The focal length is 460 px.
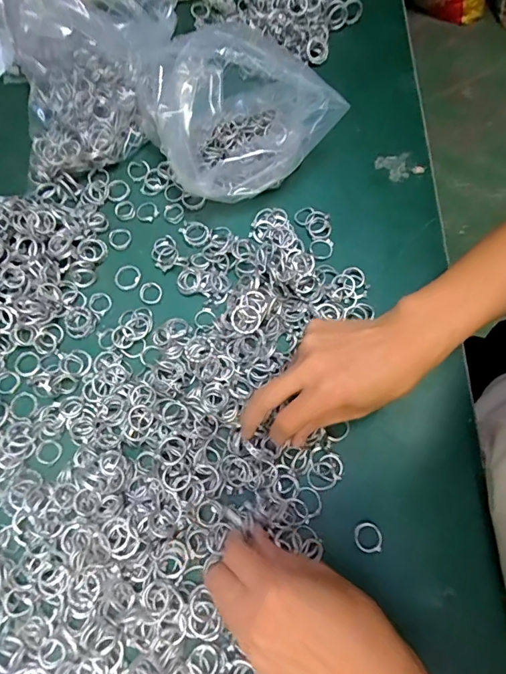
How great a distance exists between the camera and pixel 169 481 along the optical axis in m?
0.348

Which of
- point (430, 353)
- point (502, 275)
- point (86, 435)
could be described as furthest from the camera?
point (86, 435)

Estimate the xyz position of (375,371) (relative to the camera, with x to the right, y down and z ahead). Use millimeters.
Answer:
(77, 22, 287)

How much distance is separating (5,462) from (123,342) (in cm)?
13.1

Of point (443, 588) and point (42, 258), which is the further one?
point (42, 258)

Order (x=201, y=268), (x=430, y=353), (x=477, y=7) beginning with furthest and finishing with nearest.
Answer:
(x=477, y=7) > (x=201, y=268) > (x=430, y=353)

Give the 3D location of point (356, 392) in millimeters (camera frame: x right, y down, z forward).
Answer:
(65, 35, 289)

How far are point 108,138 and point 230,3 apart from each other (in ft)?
0.758

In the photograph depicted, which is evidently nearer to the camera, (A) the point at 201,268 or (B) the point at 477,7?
(A) the point at 201,268

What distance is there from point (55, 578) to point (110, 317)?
0.684ft

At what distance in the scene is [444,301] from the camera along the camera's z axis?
319 millimetres

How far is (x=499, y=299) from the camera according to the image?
0.328 metres

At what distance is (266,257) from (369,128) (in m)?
0.174

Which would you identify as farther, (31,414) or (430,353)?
(31,414)

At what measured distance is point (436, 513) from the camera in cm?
33.5

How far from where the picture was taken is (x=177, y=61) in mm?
386

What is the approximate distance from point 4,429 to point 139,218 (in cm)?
22.4

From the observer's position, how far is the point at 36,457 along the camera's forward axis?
0.371m

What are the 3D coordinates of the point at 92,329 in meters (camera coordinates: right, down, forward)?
(-0.143, -0.006, 0.407)

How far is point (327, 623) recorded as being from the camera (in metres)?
0.249

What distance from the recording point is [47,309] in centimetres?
40.8

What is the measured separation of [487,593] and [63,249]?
1.435 ft

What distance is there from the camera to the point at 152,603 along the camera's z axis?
0.323 metres
